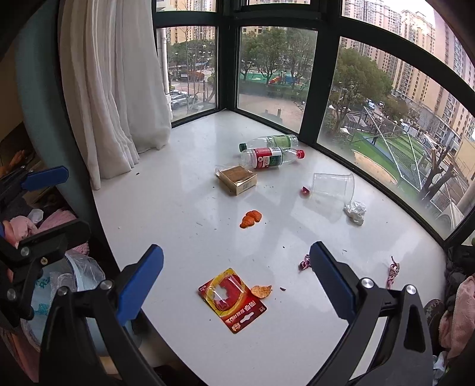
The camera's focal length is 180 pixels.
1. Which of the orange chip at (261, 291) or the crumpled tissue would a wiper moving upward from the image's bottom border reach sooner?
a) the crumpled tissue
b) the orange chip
b
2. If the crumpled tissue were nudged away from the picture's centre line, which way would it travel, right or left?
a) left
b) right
b
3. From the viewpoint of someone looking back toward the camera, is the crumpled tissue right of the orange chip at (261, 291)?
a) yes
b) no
b
